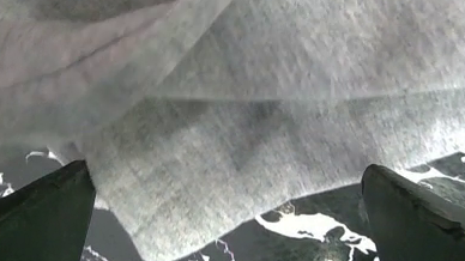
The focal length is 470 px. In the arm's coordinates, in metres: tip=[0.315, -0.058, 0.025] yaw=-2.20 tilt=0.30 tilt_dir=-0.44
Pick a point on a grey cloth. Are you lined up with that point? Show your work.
Grey cloth: pixel (237, 17)
Spot straight below the gripper: (229, 178)
Error right in the picture ≈ 0.002 m
Error up in the picture ≈ 0.057 m
Picture right, in the arm's axes = (cos(yaw), sin(yaw)) = (cos(-2.20), sin(-2.20)) = (-0.589, -0.808)
Picture up, in the arm's axes = (-sin(yaw), cos(yaw)) = (0.808, -0.589)
Move = error right * picture right + error up * picture up = 0.002 * (-0.589, -0.808) + 0.057 * (0.808, -0.589) = (0.045, -0.035) m
Goal = tip + move = (0.315, -0.058) + (0.045, -0.035) = (0.360, -0.093) m
Distance to move = sqrt(0.045^2 + (-0.035)^2) = 0.057 m
Lined up (within 0.02 m)? 0.057 >= 0.02, so no
